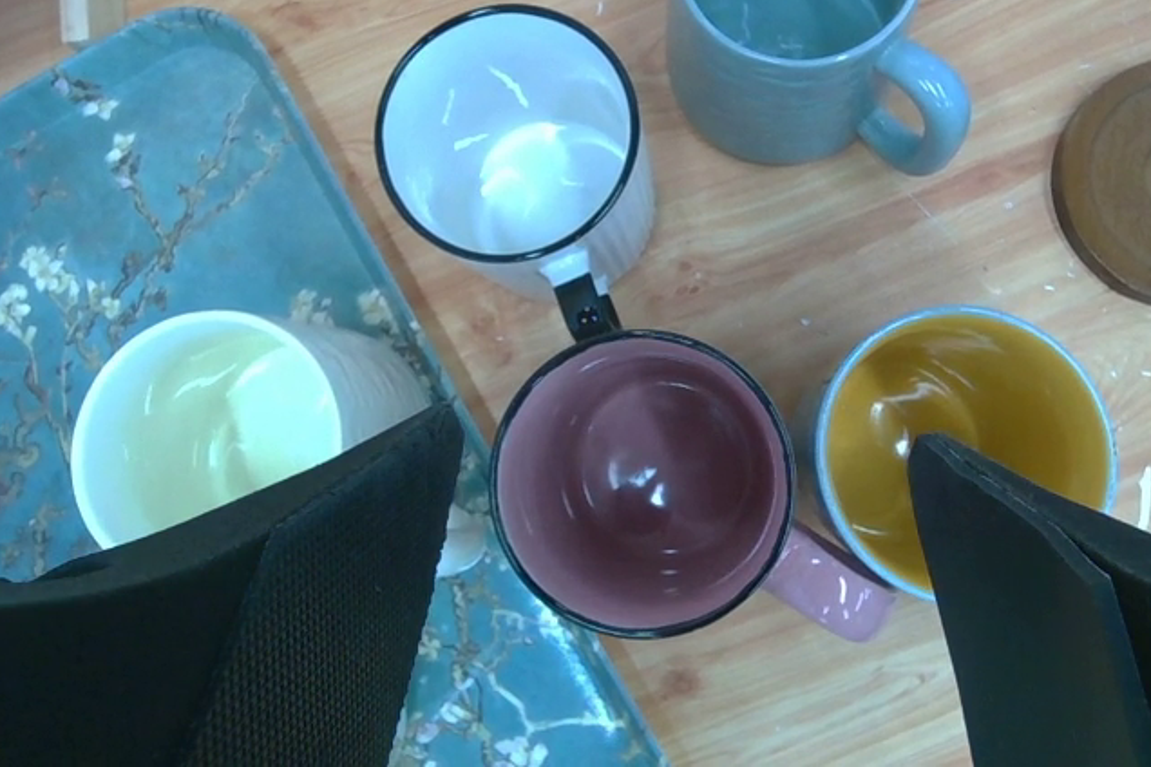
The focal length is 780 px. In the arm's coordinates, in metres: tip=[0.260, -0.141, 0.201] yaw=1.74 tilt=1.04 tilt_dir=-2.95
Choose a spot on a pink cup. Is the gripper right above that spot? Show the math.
Pink cup: at (643, 482)
Spot straight below the gripper: (705, 455)
Error right in the picture ≈ -0.025 m
Error up in the picture ≈ -0.011 m
Picture right, in the arm's axes = (cos(yaw), sin(yaw)) = (cos(1.74), sin(1.74)) = (-0.168, 0.986)
Picture up, in the arm's axes = (-sin(yaw), cos(yaw)) = (-0.986, -0.168)
Move = error right · picture right + error up · picture up = -0.025 · (-0.168, 0.986) + (-0.011) · (-0.986, -0.168) = (0.015, -0.023) m
Goal = tip + move = (0.260, -0.141) + (0.015, -0.023) = (0.275, -0.164) m
Distance to move = √(0.015² + (-0.023)²) = 0.027 m
Lined up (within 0.02 m)? 0.027 ≥ 0.02, so no
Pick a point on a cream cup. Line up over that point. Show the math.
Cream cup: at (212, 424)
Spot straight below the gripper: (705, 455)
Error right in the picture ≈ -0.200 m
Error up in the picture ≈ 0.009 m
Picture right, in the arm's axes = (cos(yaw), sin(yaw)) = (cos(1.74), sin(1.74)) = (-0.168, 0.986)
Picture up, in the arm's axes = (-sin(yaw), cos(yaw)) = (-0.986, -0.168)
Move = error right · picture right + error up · picture up = -0.200 · (-0.168, 0.986) + 0.009 · (-0.986, -0.168) = (0.025, -0.199) m
Goal = tip + move = (0.260, -0.141) + (0.025, -0.199) = (0.285, -0.340) m
Distance to move = √(0.025² + (-0.199)²) = 0.201 m
Already lined up (within 0.02 m)? 0.201 ≥ 0.02, so no
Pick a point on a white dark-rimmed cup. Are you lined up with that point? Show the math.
White dark-rimmed cup: at (511, 134)
Spot straight below the gripper: (705, 455)
Error right in the picture ≈ -0.078 m
Error up in the picture ≈ 0.125 m
Picture right, in the arm's axes = (cos(yaw), sin(yaw)) = (cos(1.74), sin(1.74)) = (-0.168, 0.986)
Picture up, in the arm's axes = (-sin(yaw), cos(yaw)) = (-0.986, -0.168)
Move = error right · picture right + error up · picture up = -0.078 · (-0.168, 0.986) + 0.125 · (-0.986, -0.168) = (-0.110, -0.098) m
Goal = tip + move = (0.260, -0.141) + (-0.110, -0.098) = (0.150, -0.239) m
Distance to move = √((-0.110)² + (-0.098)²) = 0.147 m
Lined up (within 0.02 m)? 0.147 ≥ 0.02, so no
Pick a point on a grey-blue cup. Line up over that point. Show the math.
Grey-blue cup: at (795, 8)
Spot straight below the gripper: (705, 455)
Error right in the picture ≈ 0.038 m
Error up in the picture ≈ 0.200 m
Picture right, in the arm's axes = (cos(yaw), sin(yaw)) = (cos(1.74), sin(1.74)) = (-0.168, 0.986)
Picture up, in the arm's axes = (-sin(yaw), cos(yaw)) = (-0.986, -0.168)
Move = error right · picture right + error up · picture up = 0.038 · (-0.168, 0.986) + 0.200 · (-0.986, -0.168) = (-0.204, 0.004) m
Goal = tip + move = (0.260, -0.141) + (-0.204, 0.004) = (0.056, -0.137) m
Distance to move = √((-0.204)² + 0.004²) = 0.204 m
Already lined up (within 0.02 m)? 0.204 ≥ 0.02, so no
